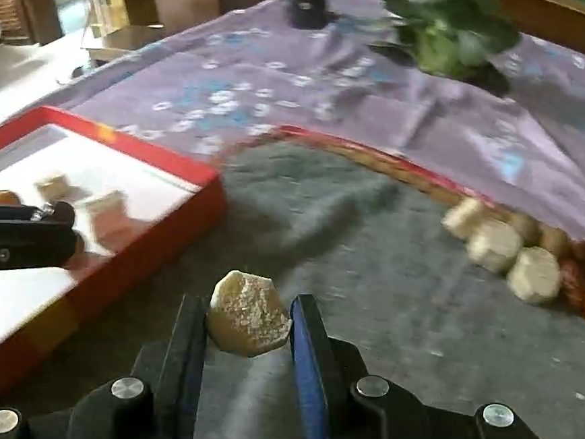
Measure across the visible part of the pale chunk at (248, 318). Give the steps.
True size ≈ 2.4 cm
Edges: (239, 356), (260, 277)
Apparent size = √((260 − 239)² + (356 − 277)²) = 82 px
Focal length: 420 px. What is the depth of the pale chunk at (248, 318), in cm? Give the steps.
Depth = focal length × true size / apparent size = 420 × 2.4 / 82 = 12.3 cm
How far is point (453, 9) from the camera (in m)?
0.348
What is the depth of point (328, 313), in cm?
21.0
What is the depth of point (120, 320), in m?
0.215
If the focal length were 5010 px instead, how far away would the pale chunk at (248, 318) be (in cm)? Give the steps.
Depth = focal length × true size / apparent size = 5010 × 2.4 / 82 = 146.6 cm
